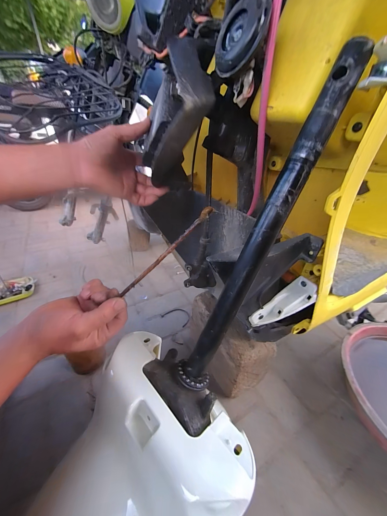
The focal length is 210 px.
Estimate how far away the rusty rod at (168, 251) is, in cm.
25.1
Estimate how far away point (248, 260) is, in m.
0.185
